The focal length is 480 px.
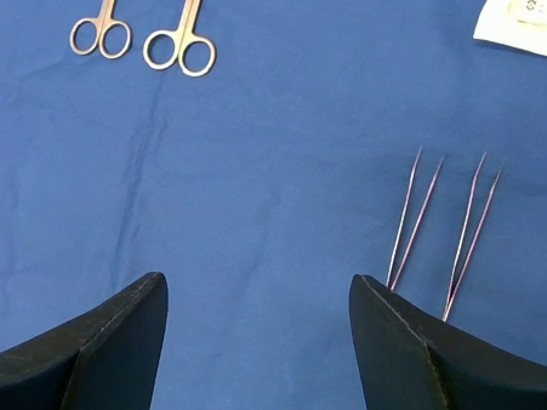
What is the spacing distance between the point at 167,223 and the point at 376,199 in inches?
5.49

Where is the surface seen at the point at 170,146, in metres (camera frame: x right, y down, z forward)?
(-0.071, -0.041, 0.330)

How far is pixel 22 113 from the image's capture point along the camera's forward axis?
0.359 metres

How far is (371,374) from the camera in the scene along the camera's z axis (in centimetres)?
11.9

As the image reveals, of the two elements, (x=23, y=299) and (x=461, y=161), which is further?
(x=23, y=299)

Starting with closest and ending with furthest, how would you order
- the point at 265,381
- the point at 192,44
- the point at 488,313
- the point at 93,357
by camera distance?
the point at 93,357
the point at 488,313
the point at 265,381
the point at 192,44

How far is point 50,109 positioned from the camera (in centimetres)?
35.4

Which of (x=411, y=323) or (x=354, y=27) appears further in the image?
(x=354, y=27)

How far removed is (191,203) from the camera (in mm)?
323

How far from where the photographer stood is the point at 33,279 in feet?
1.132

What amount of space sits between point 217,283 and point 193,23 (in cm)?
18.0

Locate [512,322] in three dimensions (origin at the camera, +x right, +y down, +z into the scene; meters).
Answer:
(0.136, 0.067, 0.272)

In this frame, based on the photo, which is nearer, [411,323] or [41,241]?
[411,323]

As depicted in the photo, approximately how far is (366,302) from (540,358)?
19.9 cm

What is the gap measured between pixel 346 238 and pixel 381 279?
0.033 metres

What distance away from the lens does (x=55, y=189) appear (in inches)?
13.66

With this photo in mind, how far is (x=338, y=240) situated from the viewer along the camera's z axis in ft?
0.979

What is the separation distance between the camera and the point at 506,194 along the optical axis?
279 millimetres

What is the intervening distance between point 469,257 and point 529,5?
15.1 cm

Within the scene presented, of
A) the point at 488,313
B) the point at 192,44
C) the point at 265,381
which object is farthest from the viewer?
the point at 192,44

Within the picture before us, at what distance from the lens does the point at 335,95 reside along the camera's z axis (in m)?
0.307

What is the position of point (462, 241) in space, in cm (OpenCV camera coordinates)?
(11.1, 2.2, 28.2)

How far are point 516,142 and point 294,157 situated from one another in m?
0.131
